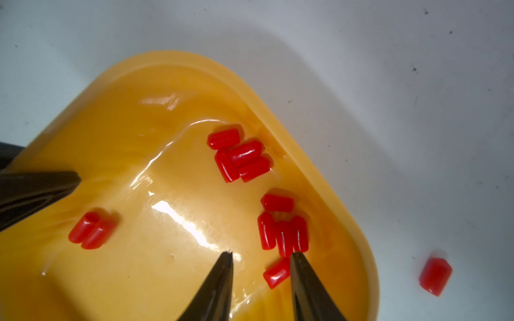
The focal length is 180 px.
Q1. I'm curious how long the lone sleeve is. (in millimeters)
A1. It measures roughly 26 mm.

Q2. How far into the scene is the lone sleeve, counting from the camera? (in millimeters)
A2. 131 mm or so.

